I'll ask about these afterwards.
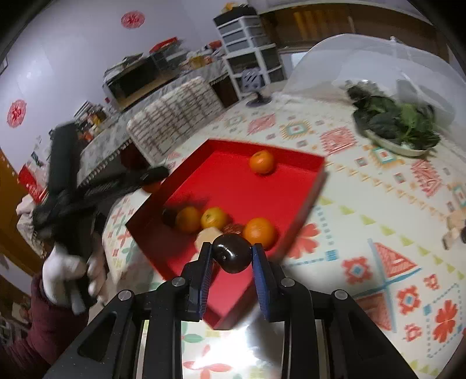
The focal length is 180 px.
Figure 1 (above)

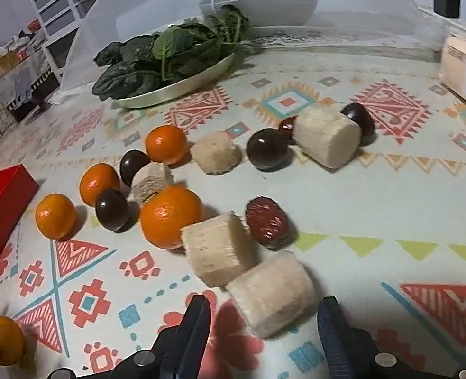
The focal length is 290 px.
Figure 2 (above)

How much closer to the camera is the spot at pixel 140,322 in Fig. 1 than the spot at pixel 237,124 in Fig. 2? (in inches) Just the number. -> 7.3
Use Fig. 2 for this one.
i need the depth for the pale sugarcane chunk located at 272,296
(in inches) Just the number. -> 4.2
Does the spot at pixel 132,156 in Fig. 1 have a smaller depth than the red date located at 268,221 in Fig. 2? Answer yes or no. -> no
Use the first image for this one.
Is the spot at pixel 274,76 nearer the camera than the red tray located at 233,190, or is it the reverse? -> red tray located at 233,190
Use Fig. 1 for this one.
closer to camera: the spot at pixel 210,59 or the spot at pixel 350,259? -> spot at pixel 350,259
